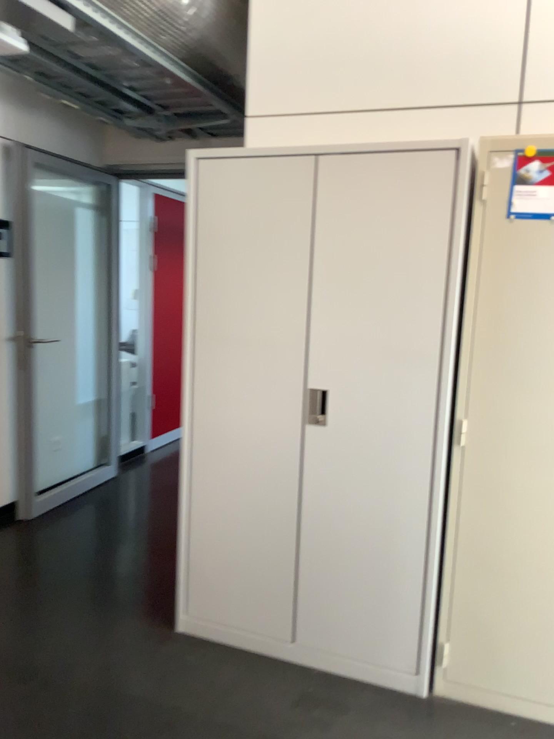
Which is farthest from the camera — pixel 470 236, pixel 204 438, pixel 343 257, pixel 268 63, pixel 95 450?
pixel 95 450

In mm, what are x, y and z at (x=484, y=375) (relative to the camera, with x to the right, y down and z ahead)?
(672, 26, 1993)

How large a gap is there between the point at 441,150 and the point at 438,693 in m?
1.85

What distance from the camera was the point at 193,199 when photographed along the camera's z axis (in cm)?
227

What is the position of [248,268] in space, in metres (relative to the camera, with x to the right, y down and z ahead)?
(-0.11, -0.36, 2.22)

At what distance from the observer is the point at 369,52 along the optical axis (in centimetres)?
247

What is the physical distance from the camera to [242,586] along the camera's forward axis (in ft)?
7.77

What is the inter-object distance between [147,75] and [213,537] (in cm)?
201

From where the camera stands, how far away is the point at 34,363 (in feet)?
11.8

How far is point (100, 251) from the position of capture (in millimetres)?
4230

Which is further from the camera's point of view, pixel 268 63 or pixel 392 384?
pixel 268 63

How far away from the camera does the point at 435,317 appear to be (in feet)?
6.55

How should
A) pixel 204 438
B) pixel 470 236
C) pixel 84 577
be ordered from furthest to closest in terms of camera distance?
pixel 84 577 > pixel 204 438 > pixel 470 236

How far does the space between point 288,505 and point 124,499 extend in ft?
6.62

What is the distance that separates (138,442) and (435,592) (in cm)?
332

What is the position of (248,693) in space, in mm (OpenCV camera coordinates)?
(-105, 1133, 2133)

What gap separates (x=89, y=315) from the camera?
13.7 ft

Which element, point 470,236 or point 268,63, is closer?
point 470,236

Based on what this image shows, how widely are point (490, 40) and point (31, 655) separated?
289cm

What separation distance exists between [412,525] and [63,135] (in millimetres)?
3147

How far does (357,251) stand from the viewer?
81.3 inches

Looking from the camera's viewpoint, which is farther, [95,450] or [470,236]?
[95,450]

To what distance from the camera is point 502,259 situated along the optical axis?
1.93 metres
